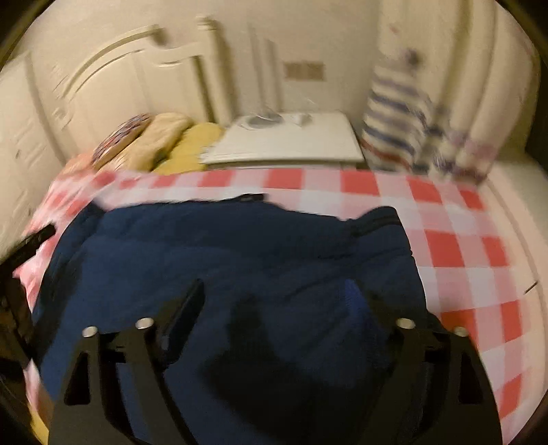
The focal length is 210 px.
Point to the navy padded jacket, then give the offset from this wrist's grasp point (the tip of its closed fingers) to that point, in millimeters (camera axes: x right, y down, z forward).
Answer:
(240, 246), offset (-33, -17, 59)

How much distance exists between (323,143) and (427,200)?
0.474 meters

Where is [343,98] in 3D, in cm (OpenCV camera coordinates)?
(31.0, -57.9, 80.3)

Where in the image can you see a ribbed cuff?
[380,219]

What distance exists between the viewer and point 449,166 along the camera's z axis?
283mm

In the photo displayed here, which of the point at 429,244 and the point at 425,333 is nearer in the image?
the point at 425,333

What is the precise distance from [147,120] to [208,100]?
315 mm

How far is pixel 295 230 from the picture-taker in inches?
7.42

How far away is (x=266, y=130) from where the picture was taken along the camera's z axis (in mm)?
778

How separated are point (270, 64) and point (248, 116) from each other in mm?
275

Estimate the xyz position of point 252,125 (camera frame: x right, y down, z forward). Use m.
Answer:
(-0.095, -0.420, 0.821)

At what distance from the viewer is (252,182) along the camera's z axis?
0.324m

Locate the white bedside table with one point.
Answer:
(291,144)

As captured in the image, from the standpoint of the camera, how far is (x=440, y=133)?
375 mm

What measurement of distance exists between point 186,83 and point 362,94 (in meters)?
0.820

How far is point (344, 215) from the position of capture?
262 mm

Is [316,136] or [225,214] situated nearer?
[225,214]

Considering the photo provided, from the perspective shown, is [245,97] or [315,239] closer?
[315,239]

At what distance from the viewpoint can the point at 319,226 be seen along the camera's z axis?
0.188 meters

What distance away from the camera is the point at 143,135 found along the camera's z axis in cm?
75.4
